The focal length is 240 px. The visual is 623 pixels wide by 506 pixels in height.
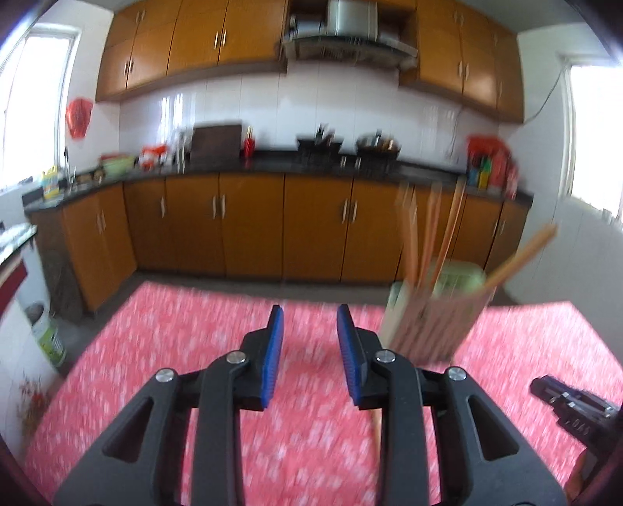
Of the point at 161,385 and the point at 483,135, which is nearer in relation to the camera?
the point at 161,385

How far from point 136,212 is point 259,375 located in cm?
173.6

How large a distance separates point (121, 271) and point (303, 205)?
1343 mm

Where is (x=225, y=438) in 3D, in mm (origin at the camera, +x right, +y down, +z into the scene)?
(-21, 45, 42)

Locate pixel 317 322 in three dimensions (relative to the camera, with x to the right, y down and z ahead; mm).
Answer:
(11, 113, 385)

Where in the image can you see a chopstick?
[375,428]

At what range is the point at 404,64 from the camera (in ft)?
3.872

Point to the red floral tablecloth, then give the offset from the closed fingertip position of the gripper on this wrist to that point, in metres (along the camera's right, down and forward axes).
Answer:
(175,350), offset (-0.199, 0.108, 0.162)

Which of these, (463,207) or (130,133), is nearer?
(463,207)

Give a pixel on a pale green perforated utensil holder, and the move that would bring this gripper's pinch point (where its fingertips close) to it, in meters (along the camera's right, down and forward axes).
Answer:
(435, 315), offset (0.149, 0.038, 0.119)

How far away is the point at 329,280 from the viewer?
1558 mm

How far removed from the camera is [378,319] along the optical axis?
15.58 inches

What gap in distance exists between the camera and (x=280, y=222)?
4.489 ft

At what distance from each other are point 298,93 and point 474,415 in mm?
1930

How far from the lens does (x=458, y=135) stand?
63.15 inches

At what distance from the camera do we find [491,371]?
0.894ft

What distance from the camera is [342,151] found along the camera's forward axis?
170.2 cm

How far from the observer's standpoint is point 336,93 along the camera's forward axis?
1.507 m

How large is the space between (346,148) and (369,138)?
327 millimetres

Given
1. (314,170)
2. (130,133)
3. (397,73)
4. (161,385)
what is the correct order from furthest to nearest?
(130,133)
(397,73)
(314,170)
(161,385)
